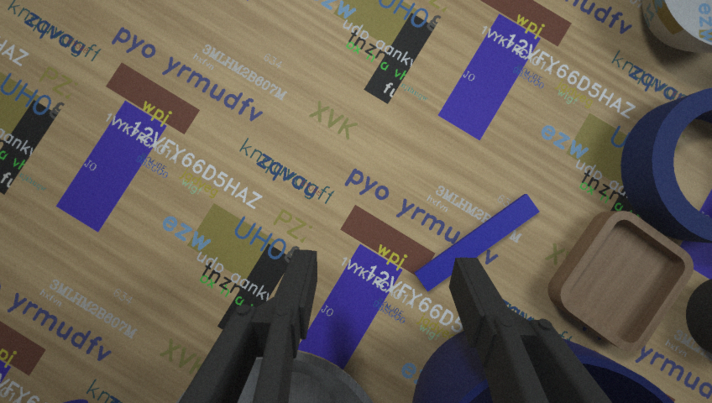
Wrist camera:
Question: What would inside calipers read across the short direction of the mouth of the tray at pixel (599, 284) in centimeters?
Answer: 5.6 cm

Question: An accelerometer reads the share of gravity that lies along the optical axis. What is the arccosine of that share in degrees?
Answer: 2 degrees

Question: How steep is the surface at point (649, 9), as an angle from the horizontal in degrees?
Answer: 60 degrees

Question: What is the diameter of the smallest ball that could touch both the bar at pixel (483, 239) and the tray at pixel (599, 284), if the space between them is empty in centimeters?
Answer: 3.6 cm

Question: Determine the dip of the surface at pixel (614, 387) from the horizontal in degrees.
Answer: 82 degrees

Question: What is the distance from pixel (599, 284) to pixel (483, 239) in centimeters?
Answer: 8.6 cm

